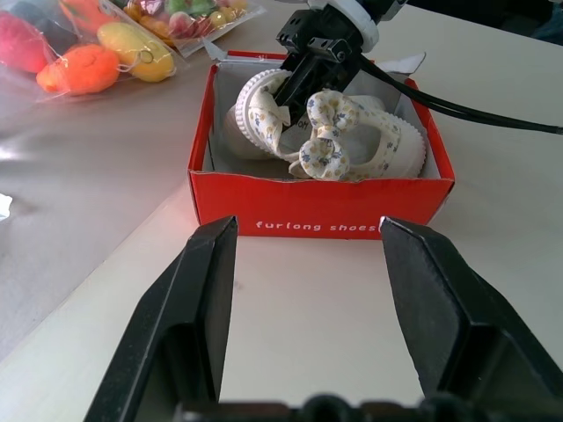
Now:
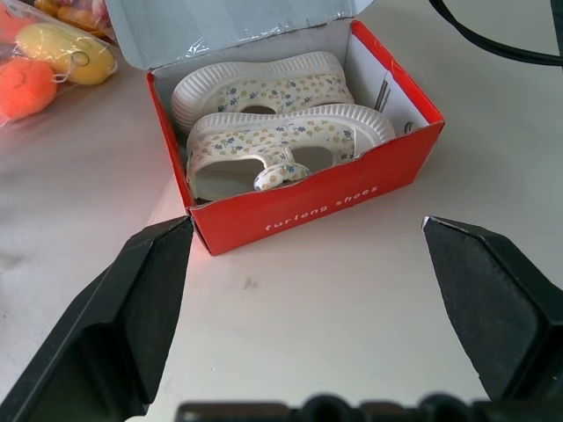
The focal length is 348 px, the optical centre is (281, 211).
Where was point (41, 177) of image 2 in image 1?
[79, 145]
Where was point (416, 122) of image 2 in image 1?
[431, 175]
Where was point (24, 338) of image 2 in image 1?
[13, 279]
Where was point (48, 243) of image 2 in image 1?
[65, 201]
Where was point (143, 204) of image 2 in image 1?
[161, 190]
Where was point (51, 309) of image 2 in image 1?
[46, 260]
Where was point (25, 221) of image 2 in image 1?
[52, 178]
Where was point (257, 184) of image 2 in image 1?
moved
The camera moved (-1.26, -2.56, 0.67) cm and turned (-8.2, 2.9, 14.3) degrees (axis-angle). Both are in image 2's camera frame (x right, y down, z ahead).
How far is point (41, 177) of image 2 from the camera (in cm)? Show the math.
In image 1: (79, 145)
Lens distortion: small
Corrected for the turn = (79, 145) rotated by (8.2, -2.9, -14.3) degrees = (31, 148)
Parallax in y = 148 - 177 = -29 px
Pixels from centre = 148 - 211 = -63 px
Depth = (focal length * move down - pixels from centre * move ahead) / parallax = (348 * (-2.56) - (-63) * 0.67) / (-29) = (-890.88 - (-42.21)) / (-29) = -848.67 / (-29) = 29.3 cm
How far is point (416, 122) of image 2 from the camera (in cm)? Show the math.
In image 1: (431, 175)
Lens distortion: small
Corrected for the turn = (431, 175) rotated by (8.2, -2.9, -14.3) degrees = (395, 91)
Parallax in y = 91 - 122 = -31 px
Pixels from centre = 91 - 211 = -120 px
Depth = (focal length * move down - pixels from centre * move ahead) / parallax = (348 * (-2.56) - (-120) * 0.67) / (-31) = (-890.88 - (-80.4)) / (-31) = -810.48 / (-31) = 26.1 cm
